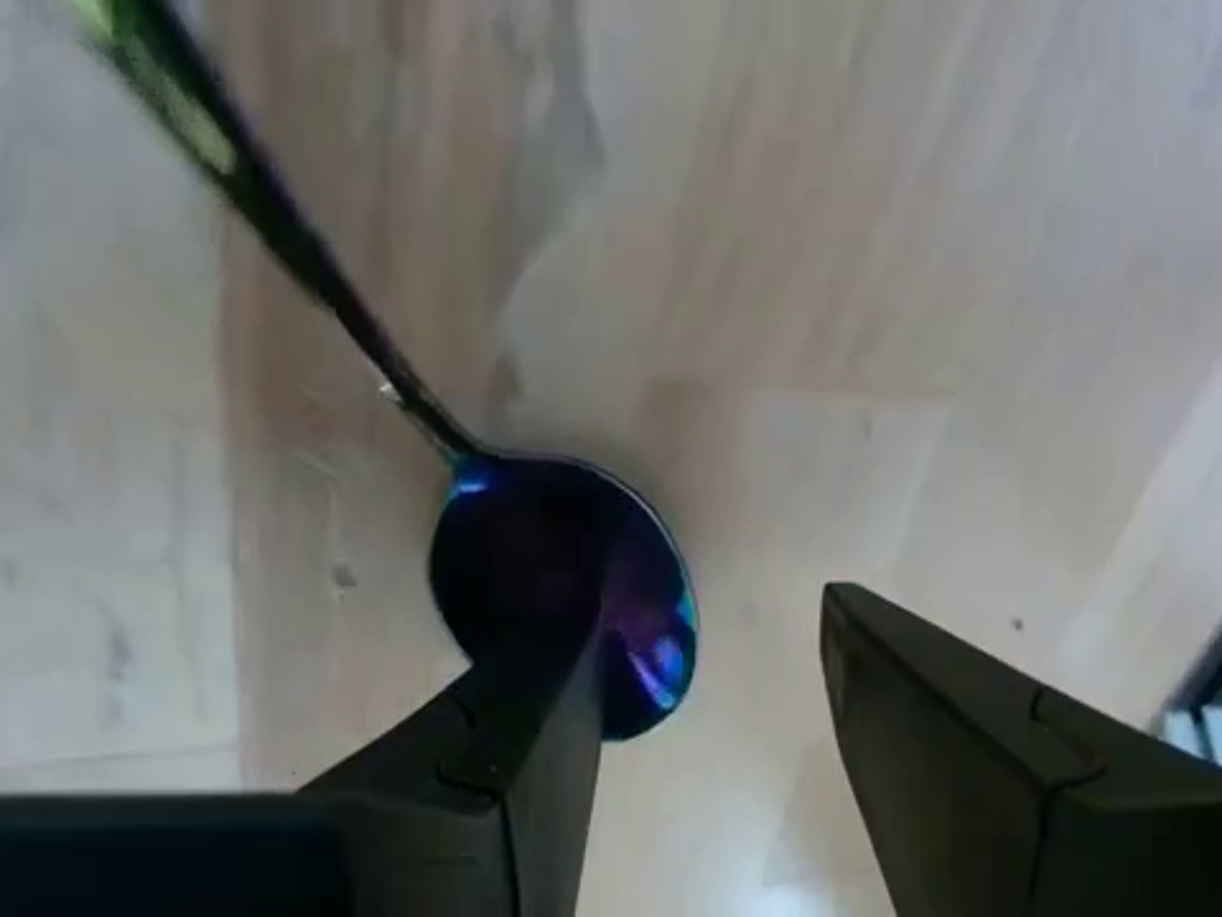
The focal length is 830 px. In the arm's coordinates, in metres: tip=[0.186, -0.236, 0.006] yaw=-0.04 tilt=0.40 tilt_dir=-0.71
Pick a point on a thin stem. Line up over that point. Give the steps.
Thin stem: at (329, 281)
Spot straight below the gripper: (704, 611)
Gap right in the picture ≈ -0.038 m
Gap up in the picture ≈ 0.047 m
Picture right, in the arm's axes = (cos(yaw), sin(yaw)) = (cos(-0.04), sin(-0.04)) = (0.999, -0.040)
Picture up, in the arm's axes = (-sin(yaw), cos(yaw)) = (0.040, 0.999)
Move = gap right × picture right + gap up × picture up = -0.038 × (0.999, -0.040) + 0.047 × (0.040, 0.999) = (-0.036, 0.048) m
Target = tip + move = (0.186, -0.236) + (-0.036, 0.048) = (0.150, -0.188) m
Length of the move = √((-0.036)² + 0.048²) = 0.060 m
Lined up to begin with (within 0.02 m)? 0.060 ≥ 0.02, so no
